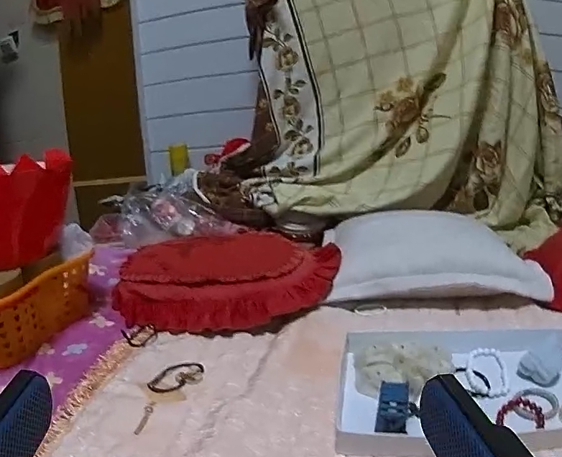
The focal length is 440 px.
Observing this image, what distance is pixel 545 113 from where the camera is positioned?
109.2 centimetres

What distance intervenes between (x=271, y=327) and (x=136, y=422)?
27.0 cm

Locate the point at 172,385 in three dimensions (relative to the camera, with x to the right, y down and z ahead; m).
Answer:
(-0.134, 0.197, 0.521)

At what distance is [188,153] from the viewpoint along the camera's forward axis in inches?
59.45

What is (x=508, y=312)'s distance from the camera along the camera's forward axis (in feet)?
2.164

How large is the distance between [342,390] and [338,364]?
8.3cm

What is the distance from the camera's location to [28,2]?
1.482 metres

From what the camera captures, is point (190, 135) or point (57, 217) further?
point (190, 135)

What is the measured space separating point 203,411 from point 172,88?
4.119 ft

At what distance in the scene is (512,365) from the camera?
20.11 inches

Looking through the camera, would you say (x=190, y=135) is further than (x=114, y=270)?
Yes

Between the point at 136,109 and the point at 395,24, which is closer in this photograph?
the point at 395,24

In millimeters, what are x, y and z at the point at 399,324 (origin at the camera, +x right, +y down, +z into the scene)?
(185, 146, 659)

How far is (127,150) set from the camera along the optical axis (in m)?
1.536

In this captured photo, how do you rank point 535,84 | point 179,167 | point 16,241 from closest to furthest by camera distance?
point 16,241, point 535,84, point 179,167

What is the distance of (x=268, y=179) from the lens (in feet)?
4.108

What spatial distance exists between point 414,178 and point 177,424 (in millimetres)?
892

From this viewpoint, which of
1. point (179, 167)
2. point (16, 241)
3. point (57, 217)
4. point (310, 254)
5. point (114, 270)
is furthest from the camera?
point (179, 167)

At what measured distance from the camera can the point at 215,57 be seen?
4.654ft

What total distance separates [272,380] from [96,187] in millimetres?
1320

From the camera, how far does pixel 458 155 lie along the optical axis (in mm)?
1101

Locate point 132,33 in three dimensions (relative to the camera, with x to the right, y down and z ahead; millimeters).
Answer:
(-514, -710, 1420)

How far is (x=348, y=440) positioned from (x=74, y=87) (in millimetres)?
1588
